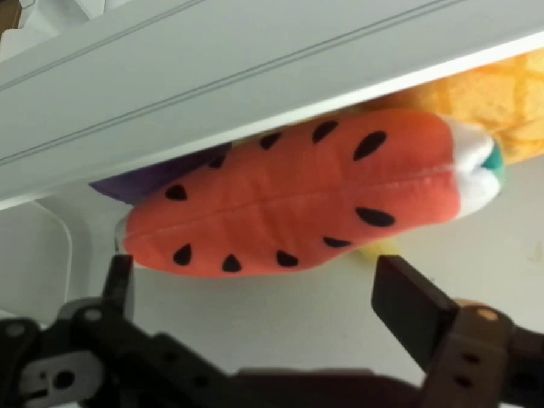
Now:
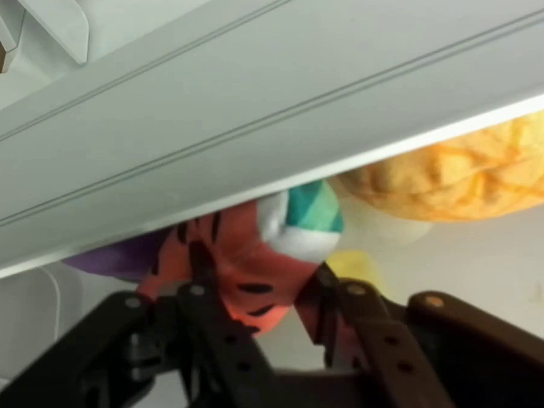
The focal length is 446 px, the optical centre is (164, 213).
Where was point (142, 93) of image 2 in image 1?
[178, 31]
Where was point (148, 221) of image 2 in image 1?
[184, 144]
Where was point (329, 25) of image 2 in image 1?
out of view
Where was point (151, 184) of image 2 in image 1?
[187, 112]
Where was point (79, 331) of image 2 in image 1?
on the gripper
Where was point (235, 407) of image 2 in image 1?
on the gripper
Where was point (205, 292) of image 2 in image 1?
on the gripper
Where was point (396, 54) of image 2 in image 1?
out of view
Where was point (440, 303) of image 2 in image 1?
on the gripper
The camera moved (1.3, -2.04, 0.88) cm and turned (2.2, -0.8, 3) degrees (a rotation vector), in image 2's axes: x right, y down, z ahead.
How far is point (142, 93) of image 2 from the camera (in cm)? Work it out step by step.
Same point in image 1: (178, 31)
Lens distortion: small
Without the rotation = (178, 31) rotated by (-2.2, 0.8, -3) degrees = (175, 50)
Shift in y = 50 - 93 = -43 px
Pixels from centre = 50 - 213 = -163 px
Depth = (focal length * move down - pixels from centre * move ahead) / shift = (446 * (-2.04) - (-163) * 0.88) / (-43) = (-909.84 - (-143.44)) / (-43) = -766.4 / (-43) = 17.8 cm
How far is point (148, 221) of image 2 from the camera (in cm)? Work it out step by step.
Same point in image 1: (184, 144)
Lens distortion: small
Without the rotation = (184, 144) rotated by (-2.2, 0.8, -3) degrees = (187, 160)
Shift in y = 160 - 221 = -61 px
Pixels from centre = 160 - 213 = -53 px
Depth = (focal length * move down - pixels from centre * move ahead) / shift = (446 * (-2.04) - (-53) * 0.88) / (-61) = (-909.84 - (-46.64)) / (-61) = -863.2 / (-61) = 14.2 cm
